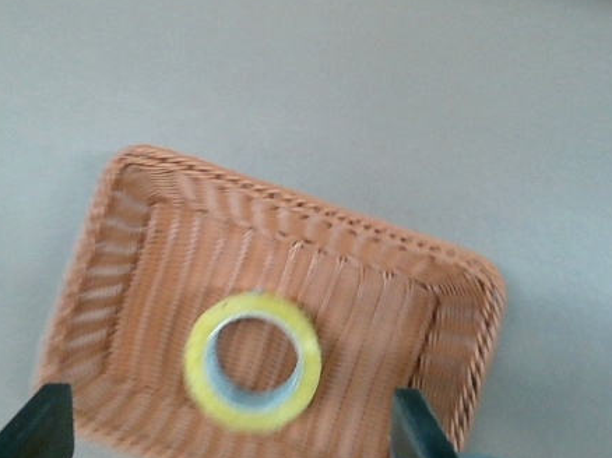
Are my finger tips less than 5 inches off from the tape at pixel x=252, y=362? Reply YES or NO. NO
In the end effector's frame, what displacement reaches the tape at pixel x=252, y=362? 0.2 inches to the left; 4.1 inches down; 12.8 inches forward
